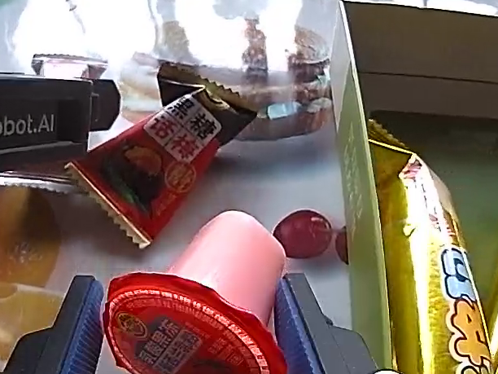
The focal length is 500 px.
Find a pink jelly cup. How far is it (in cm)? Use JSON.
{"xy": [194, 344], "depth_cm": 10.2}
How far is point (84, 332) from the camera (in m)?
0.098
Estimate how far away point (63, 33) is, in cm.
24.5
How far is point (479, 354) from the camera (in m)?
0.095
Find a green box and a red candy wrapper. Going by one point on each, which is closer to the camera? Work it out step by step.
Green box: pixel (358, 132), depth ≈ 14.0 cm
Red candy wrapper: pixel (153, 173), depth ≈ 16.3 cm
Depths: 14.0 < 16.3
Closer to the camera: green box
